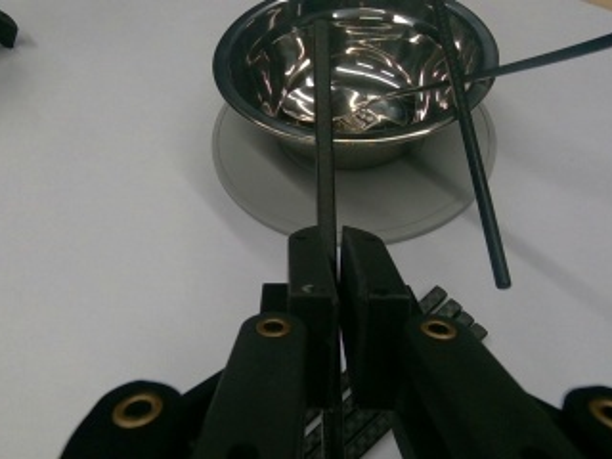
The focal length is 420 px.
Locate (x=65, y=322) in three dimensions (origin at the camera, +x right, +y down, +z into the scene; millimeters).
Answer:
(-109, 42, 183)

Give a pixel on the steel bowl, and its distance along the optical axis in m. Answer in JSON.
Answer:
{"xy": [268, 81], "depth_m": 0.239}

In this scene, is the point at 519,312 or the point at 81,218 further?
the point at 81,218

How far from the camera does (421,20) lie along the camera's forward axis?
0.235 m

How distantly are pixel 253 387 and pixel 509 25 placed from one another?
1.099 ft

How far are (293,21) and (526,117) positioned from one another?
148 millimetres

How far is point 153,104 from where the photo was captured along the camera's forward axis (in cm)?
26.8

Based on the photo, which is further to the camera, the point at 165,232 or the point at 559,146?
the point at 559,146

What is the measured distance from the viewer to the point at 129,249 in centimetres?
20.5

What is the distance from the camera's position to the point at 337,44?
0.826 ft

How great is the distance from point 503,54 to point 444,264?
0.577 feet

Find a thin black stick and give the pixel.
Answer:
(324, 123)

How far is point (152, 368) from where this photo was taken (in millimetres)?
171

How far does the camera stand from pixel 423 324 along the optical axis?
7.3 cm

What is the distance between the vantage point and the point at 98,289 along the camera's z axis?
193 mm

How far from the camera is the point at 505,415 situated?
5.3 centimetres

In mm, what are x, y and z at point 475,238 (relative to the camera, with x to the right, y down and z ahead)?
(81, 4, 202)

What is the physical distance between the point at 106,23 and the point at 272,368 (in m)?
0.361
